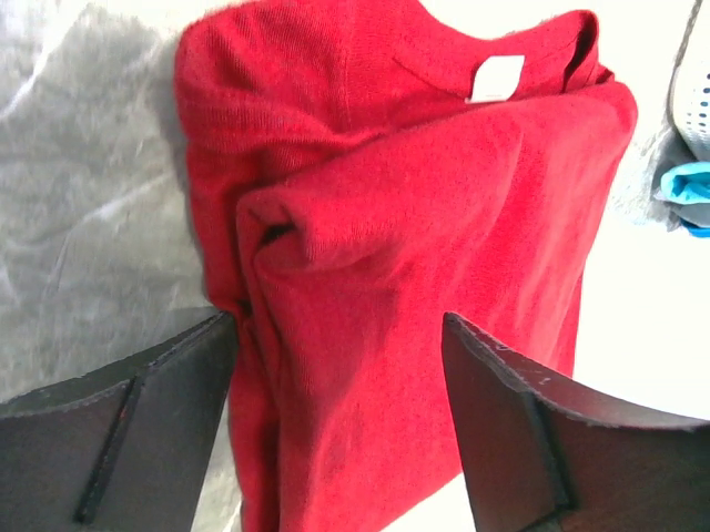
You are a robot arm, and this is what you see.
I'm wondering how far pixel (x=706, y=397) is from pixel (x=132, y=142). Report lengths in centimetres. 92.2 centimetres
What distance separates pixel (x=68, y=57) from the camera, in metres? 0.101 metres
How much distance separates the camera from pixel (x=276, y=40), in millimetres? 127 millimetres
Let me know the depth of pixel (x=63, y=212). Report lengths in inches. 4.3 inches
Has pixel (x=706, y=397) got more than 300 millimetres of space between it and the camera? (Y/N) Y
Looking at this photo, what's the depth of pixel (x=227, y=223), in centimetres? 13.1 centimetres
